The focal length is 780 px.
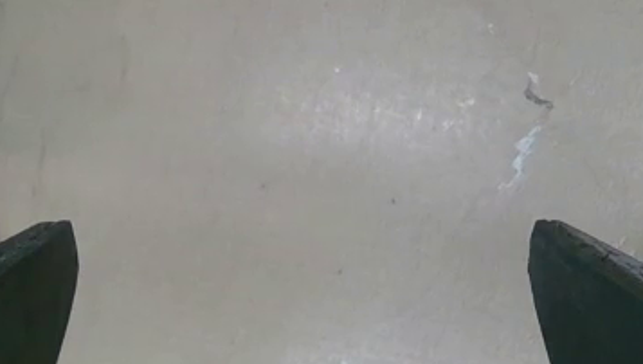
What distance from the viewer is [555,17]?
1.016 feet

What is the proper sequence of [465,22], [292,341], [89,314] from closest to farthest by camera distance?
[465,22]
[292,341]
[89,314]

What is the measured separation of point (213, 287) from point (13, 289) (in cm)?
28.4

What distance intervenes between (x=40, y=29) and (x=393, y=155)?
0.240 metres

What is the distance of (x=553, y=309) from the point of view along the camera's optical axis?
135 mm

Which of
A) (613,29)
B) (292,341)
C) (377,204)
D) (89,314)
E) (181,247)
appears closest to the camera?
(613,29)

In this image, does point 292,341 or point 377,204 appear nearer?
point 377,204

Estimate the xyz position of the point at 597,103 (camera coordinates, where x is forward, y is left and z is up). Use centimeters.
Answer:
(30.4, -10.7, 3.1)

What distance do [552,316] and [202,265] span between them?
28.2 cm

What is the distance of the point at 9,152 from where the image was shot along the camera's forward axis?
1.543 ft

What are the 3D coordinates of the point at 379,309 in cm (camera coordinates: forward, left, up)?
(35.3, -2.5, -5.5)

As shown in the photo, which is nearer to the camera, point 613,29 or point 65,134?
point 613,29

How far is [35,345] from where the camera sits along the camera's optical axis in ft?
0.416

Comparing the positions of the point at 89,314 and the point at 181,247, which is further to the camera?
the point at 89,314

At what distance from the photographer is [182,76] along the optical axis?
403mm

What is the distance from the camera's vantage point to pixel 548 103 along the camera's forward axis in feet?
1.026

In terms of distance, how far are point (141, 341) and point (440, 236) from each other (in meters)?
0.179

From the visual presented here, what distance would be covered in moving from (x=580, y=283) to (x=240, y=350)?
0.946ft

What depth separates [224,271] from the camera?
0.393 metres

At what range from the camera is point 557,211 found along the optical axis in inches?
12.34

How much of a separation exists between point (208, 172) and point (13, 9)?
0.587ft

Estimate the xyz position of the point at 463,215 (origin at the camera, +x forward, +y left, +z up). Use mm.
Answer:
(332, -59, -13)

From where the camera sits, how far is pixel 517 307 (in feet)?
1.058
